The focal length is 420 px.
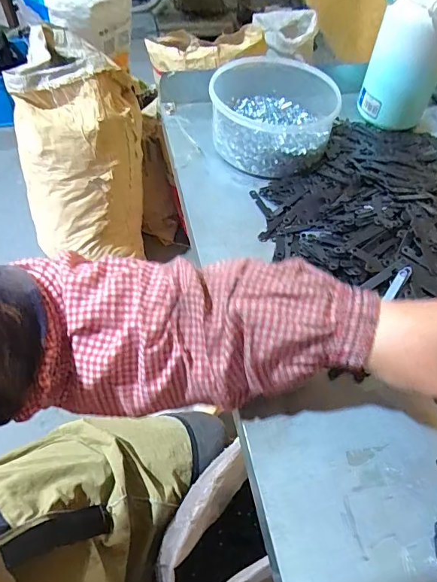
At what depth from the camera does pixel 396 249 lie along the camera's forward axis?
0.40m

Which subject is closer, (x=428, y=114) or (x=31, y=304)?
(x=31, y=304)

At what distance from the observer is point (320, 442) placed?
0.31 metres

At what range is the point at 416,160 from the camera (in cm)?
53.2

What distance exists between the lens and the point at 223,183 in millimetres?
507

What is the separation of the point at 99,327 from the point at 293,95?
1.567 feet

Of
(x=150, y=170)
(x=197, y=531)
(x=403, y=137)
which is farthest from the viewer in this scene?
(x=150, y=170)

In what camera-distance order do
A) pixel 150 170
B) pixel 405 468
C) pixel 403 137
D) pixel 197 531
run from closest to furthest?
pixel 405 468 < pixel 197 531 < pixel 403 137 < pixel 150 170

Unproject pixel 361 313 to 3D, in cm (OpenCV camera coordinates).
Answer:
(9.2, 1.5, 26.7)

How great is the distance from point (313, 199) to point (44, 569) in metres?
0.45

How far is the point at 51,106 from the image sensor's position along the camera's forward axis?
109.2 cm

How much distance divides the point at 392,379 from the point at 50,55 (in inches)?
52.65

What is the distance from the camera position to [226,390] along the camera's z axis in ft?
0.95

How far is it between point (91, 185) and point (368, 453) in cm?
107.6

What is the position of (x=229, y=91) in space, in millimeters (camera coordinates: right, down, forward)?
(16, -250, 566)

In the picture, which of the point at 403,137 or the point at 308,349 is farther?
the point at 403,137

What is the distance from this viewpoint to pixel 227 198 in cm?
49.3

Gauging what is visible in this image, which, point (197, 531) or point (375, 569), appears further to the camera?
point (197, 531)

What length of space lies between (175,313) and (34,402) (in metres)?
0.11

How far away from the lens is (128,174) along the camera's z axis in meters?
1.24

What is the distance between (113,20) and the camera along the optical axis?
4.501 feet

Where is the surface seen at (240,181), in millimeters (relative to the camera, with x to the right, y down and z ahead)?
(27, -125, 508)

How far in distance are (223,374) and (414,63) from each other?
1.552 ft
